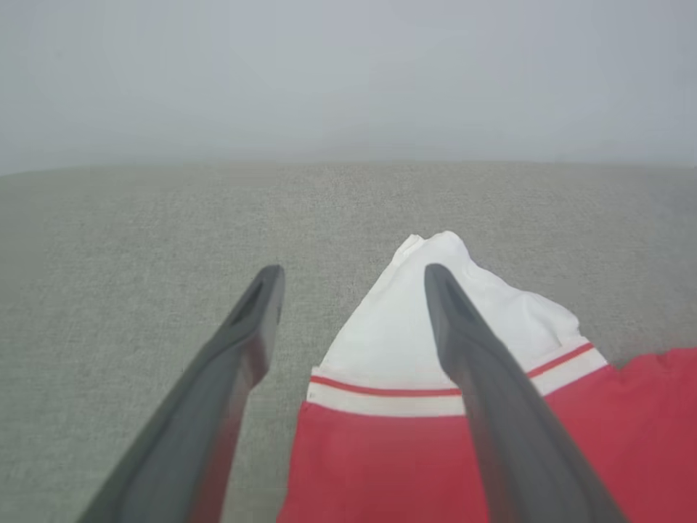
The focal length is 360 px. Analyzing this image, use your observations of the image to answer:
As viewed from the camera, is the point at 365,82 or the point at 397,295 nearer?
the point at 397,295

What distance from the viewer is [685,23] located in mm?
397

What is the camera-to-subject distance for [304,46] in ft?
1.30

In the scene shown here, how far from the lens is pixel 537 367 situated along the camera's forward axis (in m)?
0.20

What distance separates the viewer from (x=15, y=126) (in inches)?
17.45

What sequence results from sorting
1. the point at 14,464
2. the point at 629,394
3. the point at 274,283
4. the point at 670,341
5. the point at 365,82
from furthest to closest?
the point at 365,82 → the point at 670,341 → the point at 629,394 → the point at 14,464 → the point at 274,283

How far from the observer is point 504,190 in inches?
13.08

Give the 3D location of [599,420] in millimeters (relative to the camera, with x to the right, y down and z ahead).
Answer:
(136, 87, 184)

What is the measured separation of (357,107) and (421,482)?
0.42 meters

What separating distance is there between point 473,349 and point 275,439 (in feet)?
0.47

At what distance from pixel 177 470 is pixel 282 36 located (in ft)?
1.44

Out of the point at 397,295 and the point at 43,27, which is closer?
the point at 397,295

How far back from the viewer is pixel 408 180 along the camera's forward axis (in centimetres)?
34.2

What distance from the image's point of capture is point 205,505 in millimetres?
59

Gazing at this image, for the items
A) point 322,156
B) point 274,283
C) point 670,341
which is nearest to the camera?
point 274,283

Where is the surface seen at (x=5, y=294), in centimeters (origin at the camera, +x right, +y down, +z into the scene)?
(-22.5, 2.2, 23.5)

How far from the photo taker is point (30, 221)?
28.5cm

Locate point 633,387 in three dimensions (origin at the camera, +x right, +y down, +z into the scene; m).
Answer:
(0.163, 0.073, 0.192)

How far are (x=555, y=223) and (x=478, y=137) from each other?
0.25 m

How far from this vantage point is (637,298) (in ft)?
0.81

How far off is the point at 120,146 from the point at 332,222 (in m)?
0.36

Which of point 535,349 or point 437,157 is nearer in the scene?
point 535,349

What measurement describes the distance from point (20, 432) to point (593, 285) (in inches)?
14.19
